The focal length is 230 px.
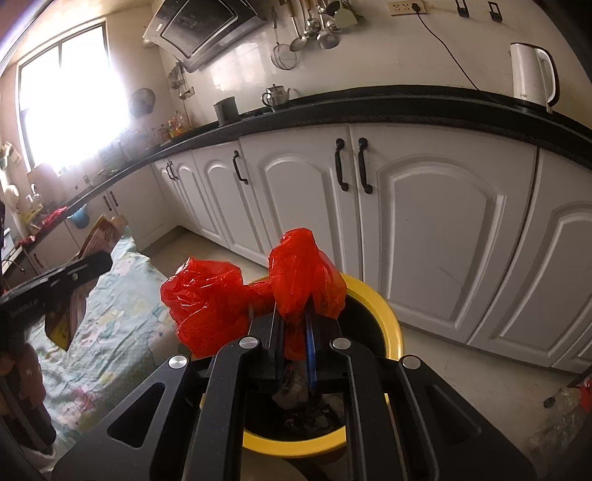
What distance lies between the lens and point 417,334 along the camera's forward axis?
676 millimetres

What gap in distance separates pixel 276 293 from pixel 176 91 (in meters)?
2.417

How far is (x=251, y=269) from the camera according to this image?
1.199 metres

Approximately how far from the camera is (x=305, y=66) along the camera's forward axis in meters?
0.880

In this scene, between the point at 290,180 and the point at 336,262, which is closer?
the point at 290,180

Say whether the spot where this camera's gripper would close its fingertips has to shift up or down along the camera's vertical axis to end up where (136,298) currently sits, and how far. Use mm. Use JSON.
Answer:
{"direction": "down", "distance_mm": 59}

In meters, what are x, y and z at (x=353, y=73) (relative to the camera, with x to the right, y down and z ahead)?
(0.262, -0.751, 0.776)

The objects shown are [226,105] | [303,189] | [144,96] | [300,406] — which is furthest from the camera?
[144,96]

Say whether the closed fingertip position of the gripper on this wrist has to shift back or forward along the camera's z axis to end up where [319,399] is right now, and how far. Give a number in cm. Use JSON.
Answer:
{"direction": "forward", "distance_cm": 22.8}

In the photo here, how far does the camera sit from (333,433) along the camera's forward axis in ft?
0.521

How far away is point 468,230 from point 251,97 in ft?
4.545

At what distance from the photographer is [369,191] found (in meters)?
0.478

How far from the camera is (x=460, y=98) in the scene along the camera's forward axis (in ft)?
0.789

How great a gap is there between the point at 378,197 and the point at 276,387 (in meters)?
0.482

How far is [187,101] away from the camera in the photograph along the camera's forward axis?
1631 mm

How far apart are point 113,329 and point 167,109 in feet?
7.613

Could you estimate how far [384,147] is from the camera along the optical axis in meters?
0.400

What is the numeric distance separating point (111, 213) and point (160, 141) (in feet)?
2.964

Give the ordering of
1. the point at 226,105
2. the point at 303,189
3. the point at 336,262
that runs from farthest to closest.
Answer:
1. the point at 226,105
2. the point at 336,262
3. the point at 303,189

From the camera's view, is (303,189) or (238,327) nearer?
(238,327)

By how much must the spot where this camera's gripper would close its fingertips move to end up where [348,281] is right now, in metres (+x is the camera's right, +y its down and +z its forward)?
(0.077, 0.019, 0.189)

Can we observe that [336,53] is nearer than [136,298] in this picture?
No

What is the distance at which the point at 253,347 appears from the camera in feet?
0.237

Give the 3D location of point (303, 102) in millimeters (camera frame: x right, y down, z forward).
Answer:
(47, -720, 1005)

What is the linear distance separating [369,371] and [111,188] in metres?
1.852

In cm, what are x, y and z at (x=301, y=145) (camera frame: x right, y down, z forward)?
(1.8, -24.3, 53.4)

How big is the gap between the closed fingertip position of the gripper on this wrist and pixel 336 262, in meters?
0.593
